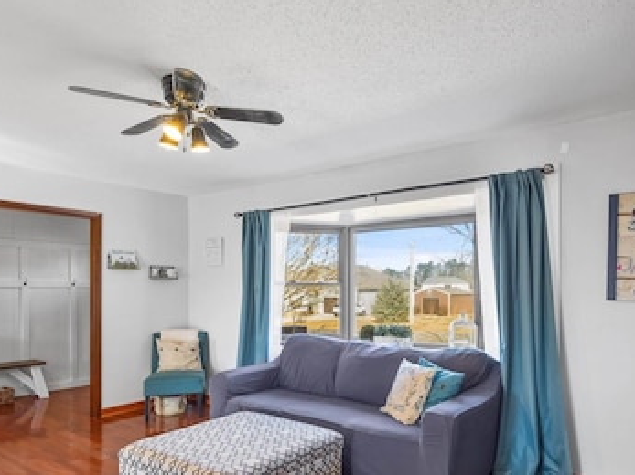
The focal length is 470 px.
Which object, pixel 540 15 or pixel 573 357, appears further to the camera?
pixel 573 357

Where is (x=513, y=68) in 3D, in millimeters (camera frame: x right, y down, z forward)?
(975, -820, 2313)

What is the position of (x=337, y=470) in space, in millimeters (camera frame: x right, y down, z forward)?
(128, 1377, 2618)

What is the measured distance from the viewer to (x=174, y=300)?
540cm

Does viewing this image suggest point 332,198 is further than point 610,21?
Yes

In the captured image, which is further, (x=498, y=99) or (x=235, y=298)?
(x=235, y=298)

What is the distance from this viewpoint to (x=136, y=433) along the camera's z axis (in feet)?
13.5

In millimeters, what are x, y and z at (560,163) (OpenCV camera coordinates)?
(1607, -473, 2995)

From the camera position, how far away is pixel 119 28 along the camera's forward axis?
2.09m

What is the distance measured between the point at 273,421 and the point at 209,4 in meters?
2.24

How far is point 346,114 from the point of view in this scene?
2.99 metres

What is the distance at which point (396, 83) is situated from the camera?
2537 mm

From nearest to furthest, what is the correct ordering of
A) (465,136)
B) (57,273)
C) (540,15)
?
(540,15)
(465,136)
(57,273)

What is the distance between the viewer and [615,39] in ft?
6.62

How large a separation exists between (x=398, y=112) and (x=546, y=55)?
0.95 meters

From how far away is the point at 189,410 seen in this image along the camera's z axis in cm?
482

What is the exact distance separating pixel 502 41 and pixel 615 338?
1.90m

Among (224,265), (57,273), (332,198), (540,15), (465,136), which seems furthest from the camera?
(57,273)

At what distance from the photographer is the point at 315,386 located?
3.69 meters

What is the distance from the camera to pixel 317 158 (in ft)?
13.0

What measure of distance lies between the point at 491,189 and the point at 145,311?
12.4 feet

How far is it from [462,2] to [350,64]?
0.66m

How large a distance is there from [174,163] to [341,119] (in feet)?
5.97
